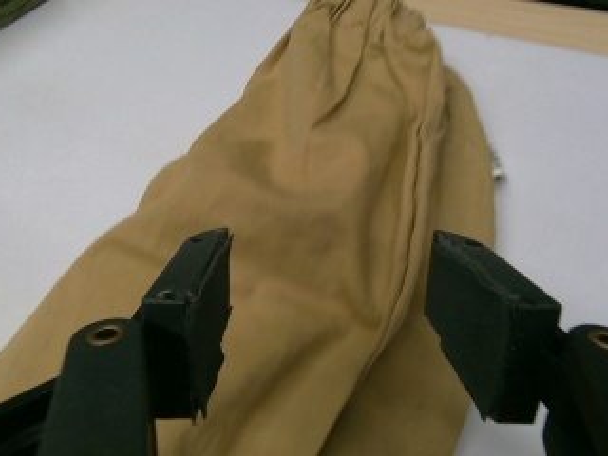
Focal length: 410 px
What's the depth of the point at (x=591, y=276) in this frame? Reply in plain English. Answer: Approximately 18.5 centimeters.
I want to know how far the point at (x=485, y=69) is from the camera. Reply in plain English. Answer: 27.7 centimeters, roughly.
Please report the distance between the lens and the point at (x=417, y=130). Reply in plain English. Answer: Looks like 22.7 centimeters.
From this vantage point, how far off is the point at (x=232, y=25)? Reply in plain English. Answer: 34.0 centimeters, roughly.
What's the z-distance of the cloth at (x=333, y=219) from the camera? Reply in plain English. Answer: 19.2 centimeters from the camera.
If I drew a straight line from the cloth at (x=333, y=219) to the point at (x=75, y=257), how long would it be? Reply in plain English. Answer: The distance is about 14.1 centimeters.
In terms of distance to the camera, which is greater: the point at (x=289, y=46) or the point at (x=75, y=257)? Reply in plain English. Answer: The point at (x=289, y=46) is the more distant one.
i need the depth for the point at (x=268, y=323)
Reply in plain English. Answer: I'd say 16.8 centimeters.
